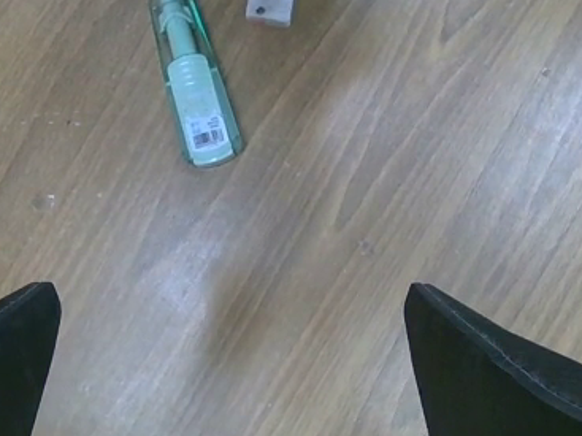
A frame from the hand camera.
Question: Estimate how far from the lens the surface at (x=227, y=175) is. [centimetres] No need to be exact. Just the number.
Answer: 29

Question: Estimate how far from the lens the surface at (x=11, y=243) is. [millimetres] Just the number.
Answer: 286

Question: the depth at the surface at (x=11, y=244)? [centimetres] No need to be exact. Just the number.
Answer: 29

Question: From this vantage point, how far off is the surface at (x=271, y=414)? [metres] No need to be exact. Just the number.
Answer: 0.28

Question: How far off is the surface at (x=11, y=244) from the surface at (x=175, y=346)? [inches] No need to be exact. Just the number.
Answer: 4

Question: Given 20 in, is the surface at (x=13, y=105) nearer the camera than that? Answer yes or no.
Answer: Yes.

